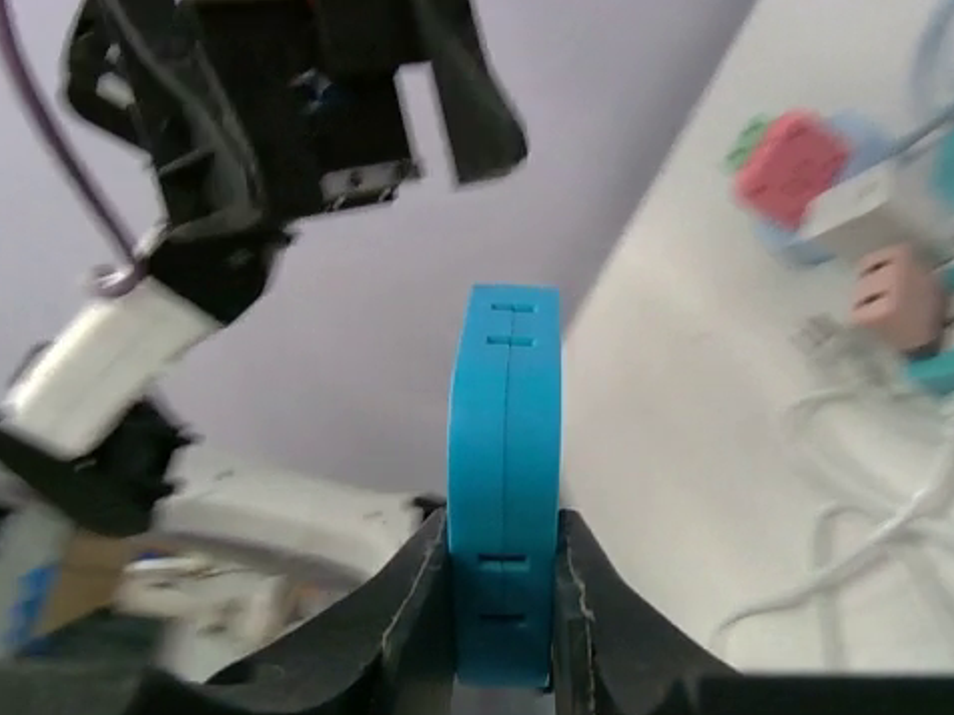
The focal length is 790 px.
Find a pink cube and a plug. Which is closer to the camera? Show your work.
Pink cube: pixel (794, 165), depth ~ 49.9 cm
Plug: pixel (878, 209), depth ~ 37.9 cm
Comparison: 37.9 < 49.9
Closer: plug
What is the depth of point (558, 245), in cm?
90.7
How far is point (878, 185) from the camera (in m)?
0.382
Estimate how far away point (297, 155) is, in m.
0.307
